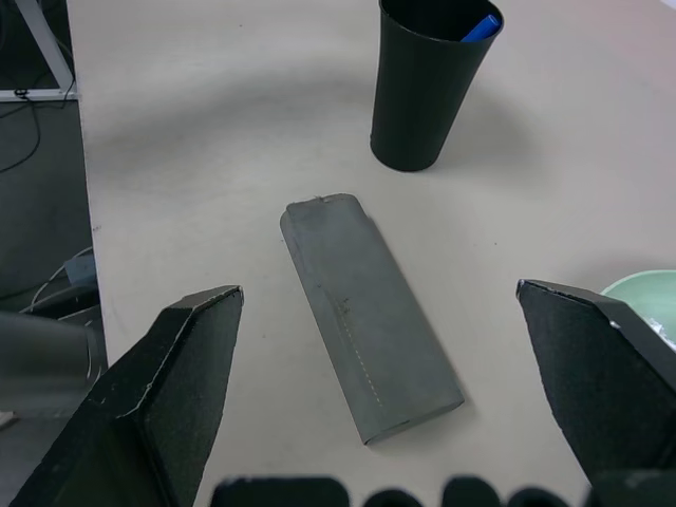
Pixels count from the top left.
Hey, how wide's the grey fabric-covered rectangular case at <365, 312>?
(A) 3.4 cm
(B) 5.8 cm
(B) 5.8 cm

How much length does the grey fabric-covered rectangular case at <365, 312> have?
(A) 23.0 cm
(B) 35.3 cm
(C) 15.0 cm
(C) 15.0 cm

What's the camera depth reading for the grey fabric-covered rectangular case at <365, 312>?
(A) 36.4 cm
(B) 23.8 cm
(B) 23.8 cm

